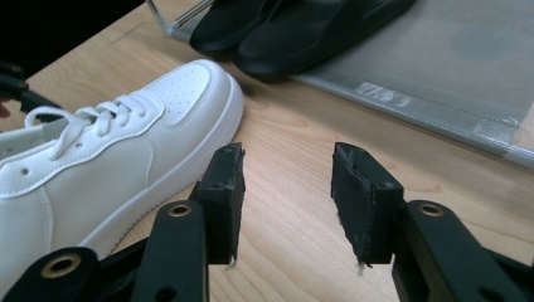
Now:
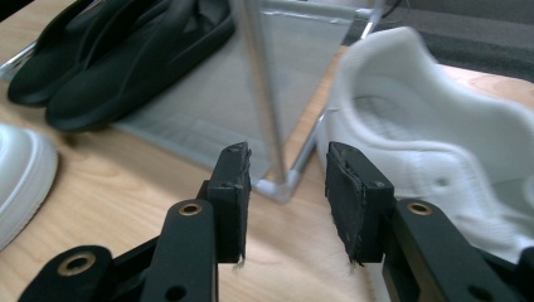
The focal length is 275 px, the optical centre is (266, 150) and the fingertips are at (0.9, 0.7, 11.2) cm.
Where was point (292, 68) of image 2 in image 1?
[516, 30]
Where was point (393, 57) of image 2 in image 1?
out of view
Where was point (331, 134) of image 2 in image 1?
out of view
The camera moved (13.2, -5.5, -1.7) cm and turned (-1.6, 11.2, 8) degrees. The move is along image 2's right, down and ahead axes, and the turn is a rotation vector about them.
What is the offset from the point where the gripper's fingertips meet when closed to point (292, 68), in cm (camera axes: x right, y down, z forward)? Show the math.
In image 1: (516, 30)
Lens distortion: small
With the camera's turn undone = (516, 30) rotated by (1.6, -11.2, -8) degrees = (418, 11)
Disparity in x = 418 - 292 = 126 px
Pixels from centre = 418 - 266 = 152 px
Depth = (focal length * move right - pixels from centre * move ahead) / disparity = (275 * 13.2 - 152 * (-1.7)) / 126 = (3630 - (-258.4)) / 126 = 3888.4 / 126 = 30.9 cm
Right of the camera = (x - centre x) * depth / focal length = (292 - 266) * 30.9 / 275 = 2.9 cm
Down from the camera = (y - centre y) * depth / focal length = (68 - 150) * 30.9 / 275 = -9.2 cm
Offset = (right, down, depth) - fingertips = (2.9, -9.2, 30.9) - (0.9, 0.7, 11.2) = (2.0, -9.9, 19.7) cm
Between the fingers? no
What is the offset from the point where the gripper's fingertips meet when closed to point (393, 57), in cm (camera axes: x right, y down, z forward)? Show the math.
In image 1: out of view, so can't triangulate
Depth by eye: about 18.0 cm
Right of the camera = (x - centre x) * depth / focal length = (393 - 266) * 18.0 / 275 = 8.3 cm
Down from the camera = (y - centre y) * depth / focal length = (57 - 150) * 18.0 / 275 = -6.1 cm
Offset = (right, down, depth) - fingertips = (8.3, -6.1, 18.0) - (0.9, 0.7, 11.2) = (7.4, -6.8, 6.8) cm
Between the fingers? no
